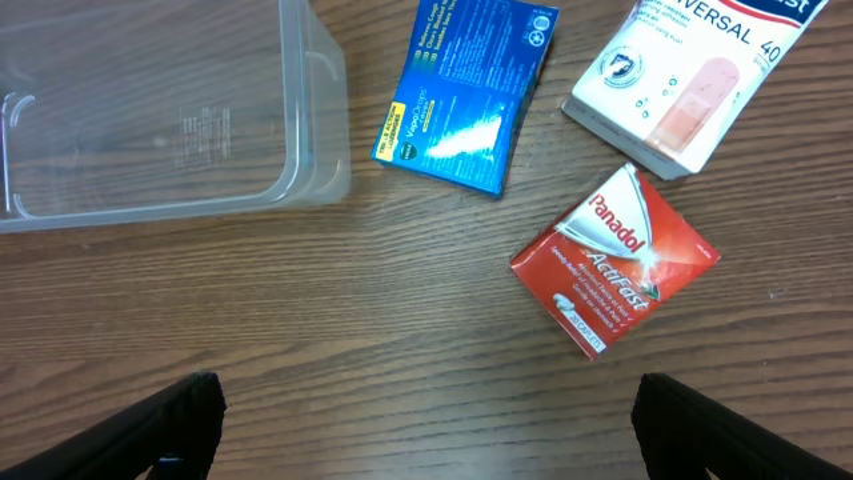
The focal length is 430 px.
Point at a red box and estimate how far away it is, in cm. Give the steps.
Position in the image: (620, 252)
Edge pixels: (552, 315), (672, 209)
Apparent size = √((672 - 552)² + (315 - 209)²) = 160 px
Actual size ≈ 8.6 cm
Distance from the camera = focal length · actual size / apparent size = 430 · 8.6 / 160 = 23.1 cm
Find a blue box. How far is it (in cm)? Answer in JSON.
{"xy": [481, 39], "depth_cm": 24.9}
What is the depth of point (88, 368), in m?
0.339
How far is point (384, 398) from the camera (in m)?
0.292
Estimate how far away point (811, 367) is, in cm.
24.3
